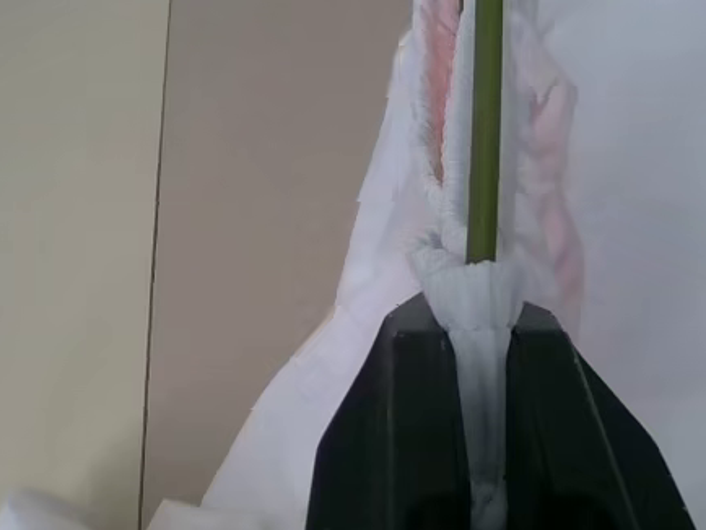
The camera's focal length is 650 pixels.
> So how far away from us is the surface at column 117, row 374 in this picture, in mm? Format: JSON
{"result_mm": 309}
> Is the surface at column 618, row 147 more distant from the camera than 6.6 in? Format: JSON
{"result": true}
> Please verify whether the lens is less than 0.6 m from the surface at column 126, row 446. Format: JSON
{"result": true}
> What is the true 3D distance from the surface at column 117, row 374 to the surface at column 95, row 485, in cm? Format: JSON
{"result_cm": 5.0}
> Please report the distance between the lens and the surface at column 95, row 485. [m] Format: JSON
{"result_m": 0.291}
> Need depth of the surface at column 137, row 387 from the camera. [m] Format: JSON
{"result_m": 0.301}
